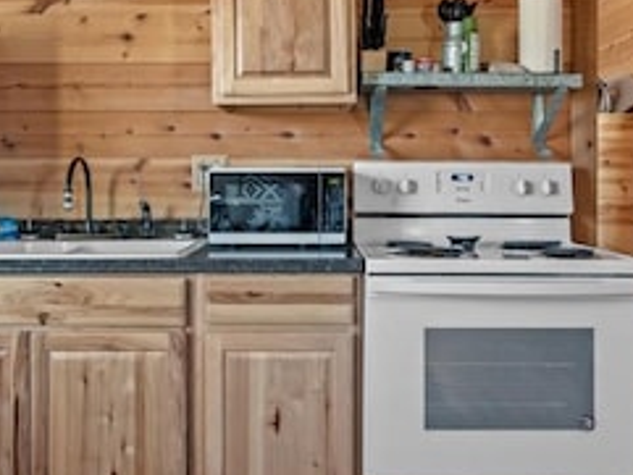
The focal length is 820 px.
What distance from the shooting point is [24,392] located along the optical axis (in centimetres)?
235

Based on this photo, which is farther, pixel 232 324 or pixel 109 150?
pixel 109 150

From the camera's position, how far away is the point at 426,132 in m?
2.96

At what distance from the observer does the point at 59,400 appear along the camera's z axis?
7.72 ft

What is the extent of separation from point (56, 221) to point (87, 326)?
76cm

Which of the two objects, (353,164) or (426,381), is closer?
(426,381)

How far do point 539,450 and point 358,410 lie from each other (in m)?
0.50

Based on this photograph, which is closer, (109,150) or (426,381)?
(426,381)

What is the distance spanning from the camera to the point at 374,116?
2.87 m

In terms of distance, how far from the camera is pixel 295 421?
233 centimetres

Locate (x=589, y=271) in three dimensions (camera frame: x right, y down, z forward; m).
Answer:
(0.74, 0.09, 2.22)

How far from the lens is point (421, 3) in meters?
2.94

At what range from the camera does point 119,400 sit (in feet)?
7.71

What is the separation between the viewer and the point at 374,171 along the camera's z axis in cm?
284

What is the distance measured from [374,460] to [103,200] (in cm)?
139

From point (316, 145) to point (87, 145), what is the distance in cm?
84

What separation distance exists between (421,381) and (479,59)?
1.28 metres

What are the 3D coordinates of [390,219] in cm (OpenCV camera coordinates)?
(26, -7, 286)

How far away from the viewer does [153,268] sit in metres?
2.32

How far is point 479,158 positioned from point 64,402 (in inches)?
64.1

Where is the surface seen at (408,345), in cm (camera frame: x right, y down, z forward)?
(25, 29, 224)
